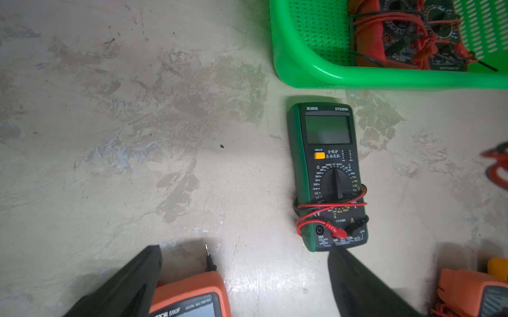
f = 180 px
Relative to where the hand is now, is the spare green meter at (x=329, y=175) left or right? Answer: right
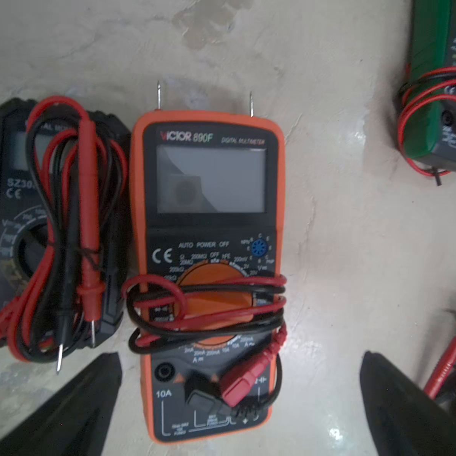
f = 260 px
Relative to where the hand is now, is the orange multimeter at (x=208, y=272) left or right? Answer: left
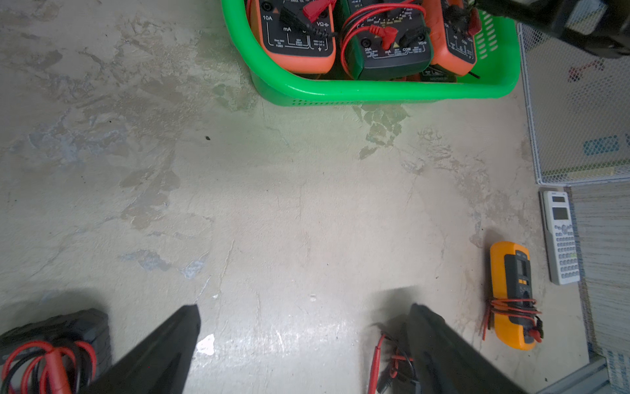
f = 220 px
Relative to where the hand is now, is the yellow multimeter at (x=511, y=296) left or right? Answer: right
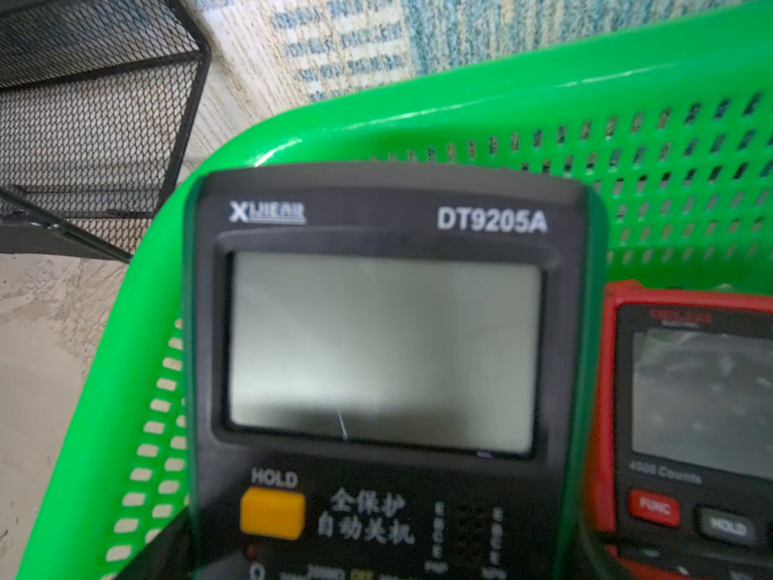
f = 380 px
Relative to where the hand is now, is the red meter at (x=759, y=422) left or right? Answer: right
